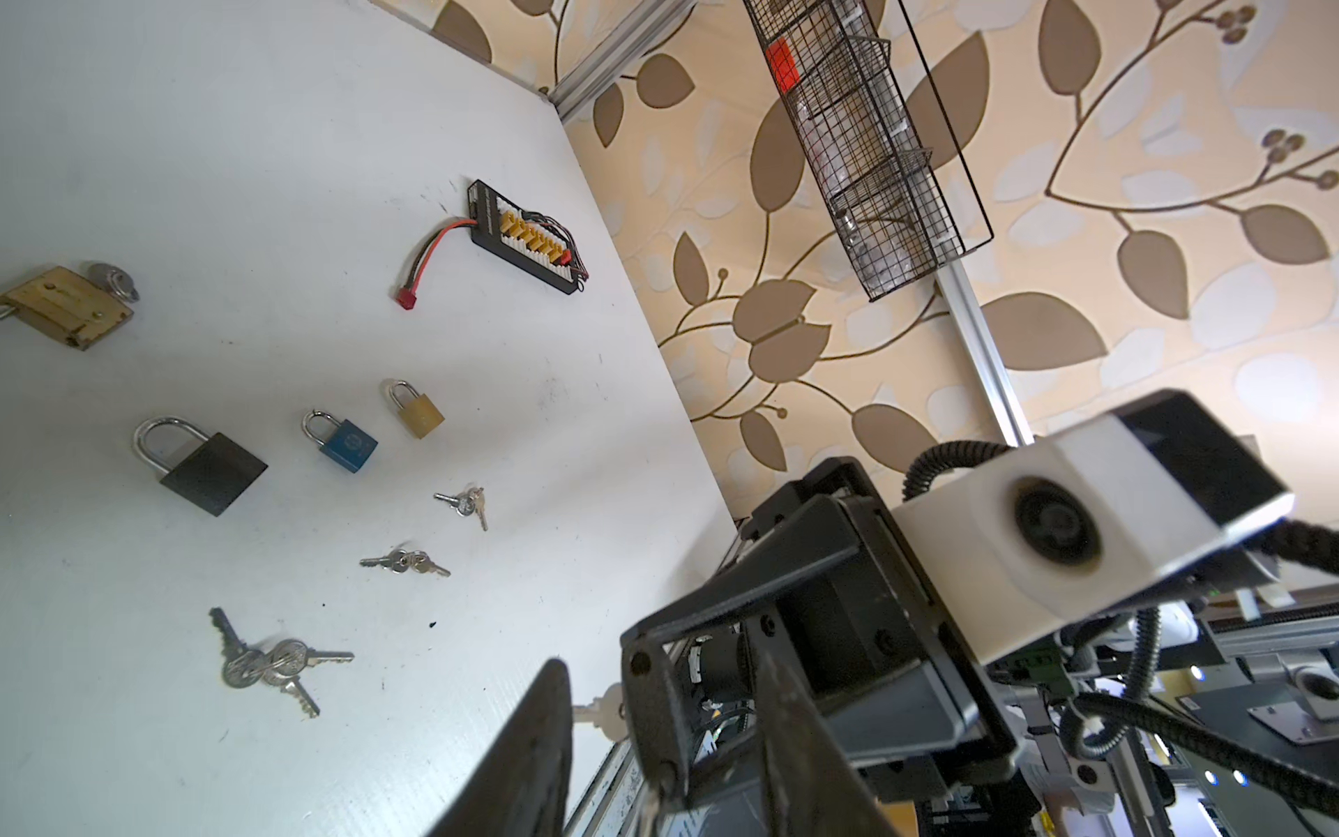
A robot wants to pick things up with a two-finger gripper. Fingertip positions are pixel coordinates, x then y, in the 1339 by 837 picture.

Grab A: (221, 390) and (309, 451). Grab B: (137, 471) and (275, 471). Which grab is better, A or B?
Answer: B

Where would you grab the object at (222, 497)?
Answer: [[157, 444], [263, 505]]

